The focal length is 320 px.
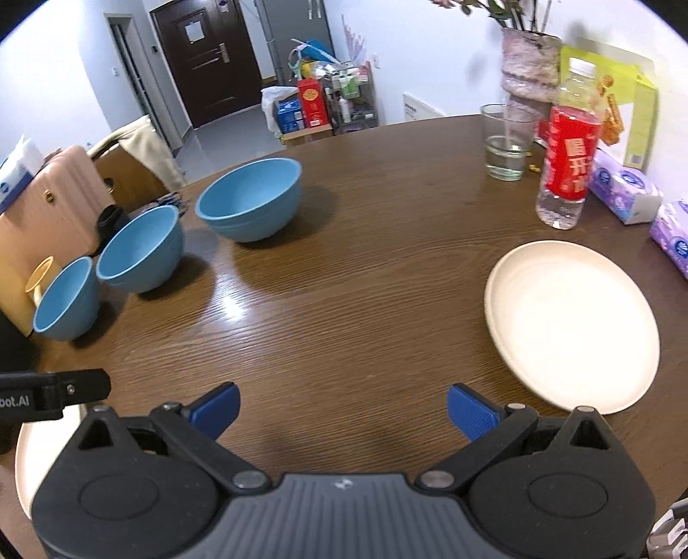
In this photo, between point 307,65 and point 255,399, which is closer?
point 255,399

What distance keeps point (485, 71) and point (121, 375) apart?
41.59 inches

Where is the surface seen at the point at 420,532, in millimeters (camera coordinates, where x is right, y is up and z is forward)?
(12, -36, 41)

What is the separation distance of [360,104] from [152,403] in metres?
2.062

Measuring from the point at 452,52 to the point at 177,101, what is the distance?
427.5cm

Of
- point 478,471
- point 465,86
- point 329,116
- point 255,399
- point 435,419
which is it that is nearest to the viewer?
point 478,471

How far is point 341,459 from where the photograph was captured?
228mm

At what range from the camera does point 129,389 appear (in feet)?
0.984

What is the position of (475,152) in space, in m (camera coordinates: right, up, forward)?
(0.230, 0.278, 0.487)

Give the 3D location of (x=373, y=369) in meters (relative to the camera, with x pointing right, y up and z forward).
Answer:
(0.023, -0.053, 0.272)

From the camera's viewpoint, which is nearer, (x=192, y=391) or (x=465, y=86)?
(x=192, y=391)

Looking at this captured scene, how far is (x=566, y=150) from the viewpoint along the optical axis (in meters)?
0.258

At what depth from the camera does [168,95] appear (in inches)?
120.54

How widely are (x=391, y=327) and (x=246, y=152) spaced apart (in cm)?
292.6

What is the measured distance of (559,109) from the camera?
0.240 m

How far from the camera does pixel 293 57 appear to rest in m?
2.000

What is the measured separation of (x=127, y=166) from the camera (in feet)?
2.046

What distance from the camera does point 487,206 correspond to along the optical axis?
1.262 ft

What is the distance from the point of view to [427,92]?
1.055 metres

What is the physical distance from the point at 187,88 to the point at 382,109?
350.8 centimetres

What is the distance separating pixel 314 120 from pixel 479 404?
6.358 ft

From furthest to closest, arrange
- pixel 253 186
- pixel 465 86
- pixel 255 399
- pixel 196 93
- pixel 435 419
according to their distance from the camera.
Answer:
1. pixel 196 93
2. pixel 465 86
3. pixel 253 186
4. pixel 255 399
5. pixel 435 419

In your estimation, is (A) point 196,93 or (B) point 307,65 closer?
(B) point 307,65
